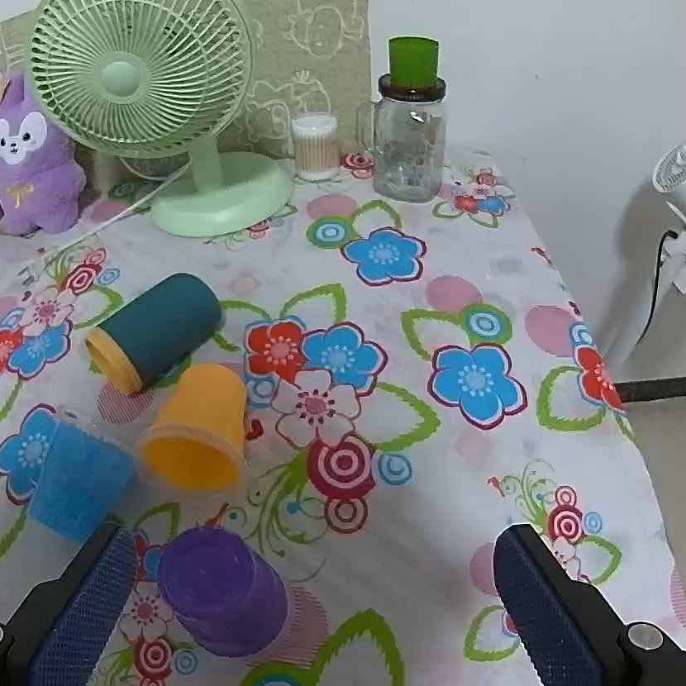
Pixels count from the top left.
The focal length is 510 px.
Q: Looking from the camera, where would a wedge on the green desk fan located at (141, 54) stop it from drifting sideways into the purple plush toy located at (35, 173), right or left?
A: Left.
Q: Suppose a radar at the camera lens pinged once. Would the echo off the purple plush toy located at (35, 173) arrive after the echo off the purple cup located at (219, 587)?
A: Yes.
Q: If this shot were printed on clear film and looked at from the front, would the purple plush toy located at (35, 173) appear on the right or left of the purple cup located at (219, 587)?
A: Left.
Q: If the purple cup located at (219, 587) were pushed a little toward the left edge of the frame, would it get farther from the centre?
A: Yes.
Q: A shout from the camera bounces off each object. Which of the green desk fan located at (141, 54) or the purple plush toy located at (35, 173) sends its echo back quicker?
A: The green desk fan.
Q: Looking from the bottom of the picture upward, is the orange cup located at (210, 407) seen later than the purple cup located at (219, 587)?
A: Yes.
